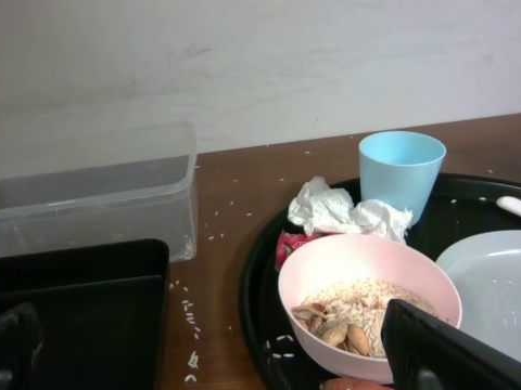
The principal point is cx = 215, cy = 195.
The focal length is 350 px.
Work out the vector from the gripper's fingertips to the red snack wrapper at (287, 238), giving x, y, z in millimeters along the camera axes x right, y up, z backward. (74, -10, -266)
Please report the offset of the white tissue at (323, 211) from the fingertips as a signed x, y, z triple in millimeters along the camera axes x right, y up, z backward. (118, 17, -284)
